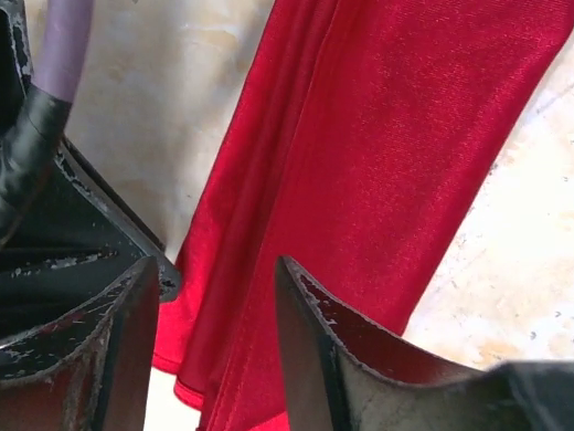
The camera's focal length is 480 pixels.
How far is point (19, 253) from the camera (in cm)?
14.4
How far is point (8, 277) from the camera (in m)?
0.144
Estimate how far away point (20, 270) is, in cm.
14.4
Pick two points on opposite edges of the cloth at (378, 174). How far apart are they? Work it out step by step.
True span ≈ 9.1 cm
Endpoints: (238, 103), (463, 217)
Span in pixels = √((463 − 238)² + (217 − 103)²) = 252 px
